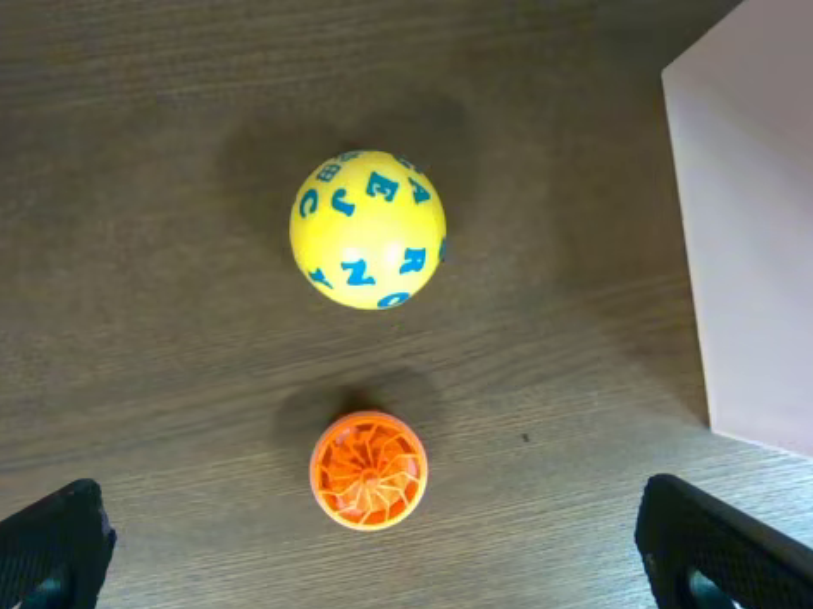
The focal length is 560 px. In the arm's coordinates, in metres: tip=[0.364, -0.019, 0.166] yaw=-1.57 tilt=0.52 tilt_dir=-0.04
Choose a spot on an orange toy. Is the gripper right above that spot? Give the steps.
Orange toy: at (367, 467)
Going straight down, the gripper lands at: (368, 409)
Gap right in the image ≈ 0.000 m
Gap up in the image ≈ -0.024 m
Image right, in the arm's axes = (cos(yaw), sin(yaw)) = (cos(-1.57), sin(-1.57)) = (0.001, -1.000)
Image up, in the arm's axes = (-sin(yaw), cos(yaw)) = (1.000, 0.001)
Move = gap right × image right + gap up × image up = 0.000 × (0.001, -1.000) + (-0.024) × (1.000, 0.001) = (-0.024, 0.000) m
New position = tip + move = (0.364, -0.019) + (-0.024, 0.000) = (0.340, -0.019) m
Length of the move = √((-0.024)² + 0.000²) = 0.024 m
Lined up (within 0.02 m)? 0.024 ≥ 0.02, so no
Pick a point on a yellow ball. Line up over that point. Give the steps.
Yellow ball: at (367, 221)
Going straight down, the gripper lands at: (368, 409)
Gap right in the image ≈ -0.002 m
Gap up in the image ≈ 0.075 m
Image right, in the arm's axes = (cos(yaw), sin(yaw)) = (cos(-1.57), sin(-1.57)) = (0.001, -1.000)
Image up, in the arm's axes = (-sin(yaw), cos(yaw)) = (1.000, 0.001)
Move = gap right × image right + gap up × image up = -0.002 × (0.001, -1.000) + 0.075 × (1.000, 0.001) = (0.075, 0.002) m
New position = tip + move = (0.364, -0.019) + (0.075, 0.002) = (0.439, -0.017) m
Length of the move = √(0.075² + 0.002²) = 0.075 m
Lined up before the move (within 0.02 m)? 0.075 ≥ 0.02, so no
